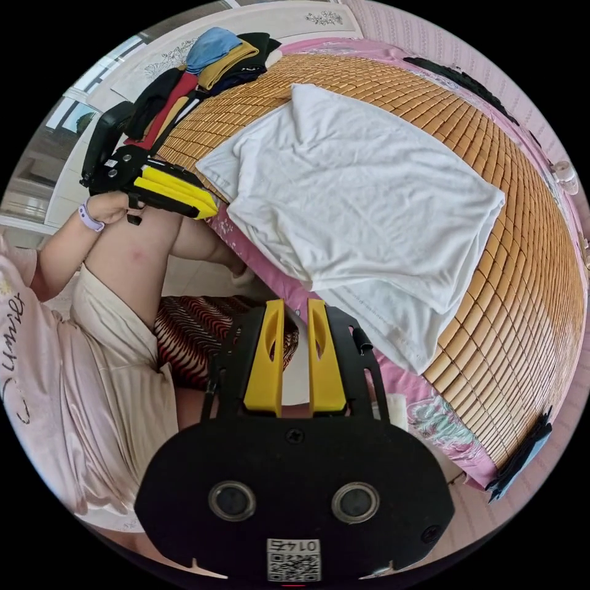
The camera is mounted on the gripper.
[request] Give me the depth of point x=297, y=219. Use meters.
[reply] It's 0.225 m away.
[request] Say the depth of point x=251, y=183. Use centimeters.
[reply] I'd say 24.7 cm.
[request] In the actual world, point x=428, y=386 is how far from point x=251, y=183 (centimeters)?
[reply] ~41.5 cm
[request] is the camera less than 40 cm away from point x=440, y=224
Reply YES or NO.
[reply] YES.
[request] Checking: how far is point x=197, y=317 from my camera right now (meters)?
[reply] The depth is 0.386 m.
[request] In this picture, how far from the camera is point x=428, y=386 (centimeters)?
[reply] It's about 18.1 cm away.
